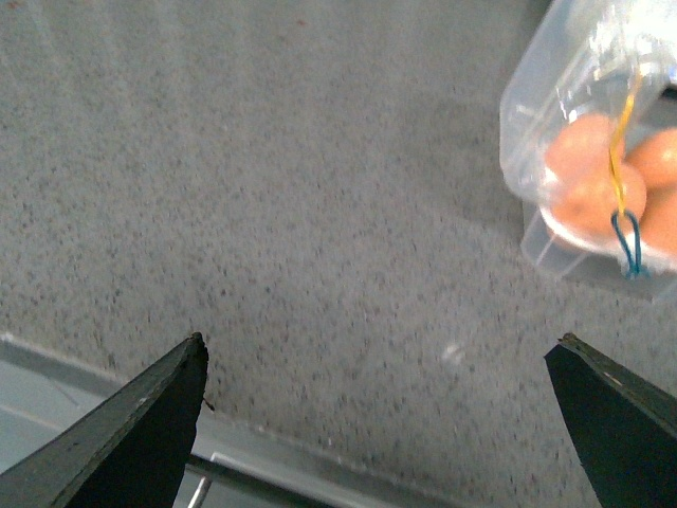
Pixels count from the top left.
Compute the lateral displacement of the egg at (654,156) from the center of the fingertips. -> Right 16.1 cm.
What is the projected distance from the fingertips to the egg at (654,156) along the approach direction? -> Approximately 14.4 cm.
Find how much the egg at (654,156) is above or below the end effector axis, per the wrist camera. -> Up 0.6 cm.
